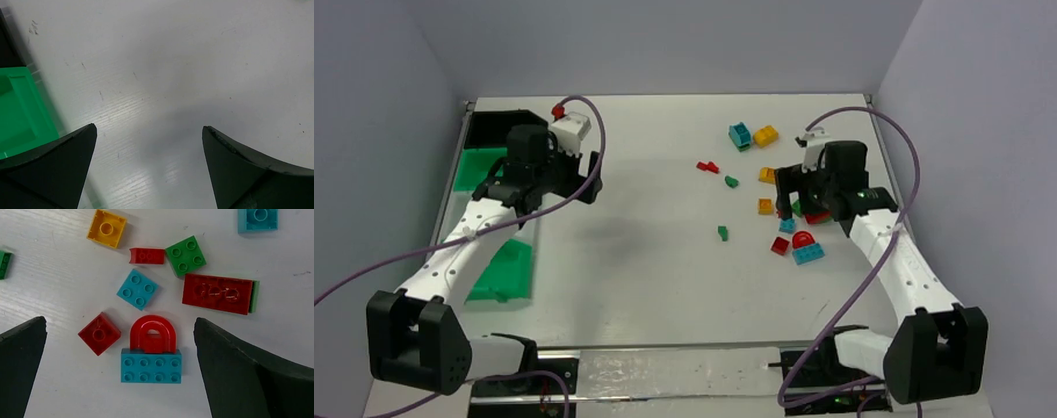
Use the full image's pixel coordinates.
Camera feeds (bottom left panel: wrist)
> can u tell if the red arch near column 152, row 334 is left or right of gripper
Right
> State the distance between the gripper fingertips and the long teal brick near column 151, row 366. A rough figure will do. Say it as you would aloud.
Five inches
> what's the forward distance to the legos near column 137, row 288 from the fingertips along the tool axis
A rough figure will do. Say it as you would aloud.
Three inches
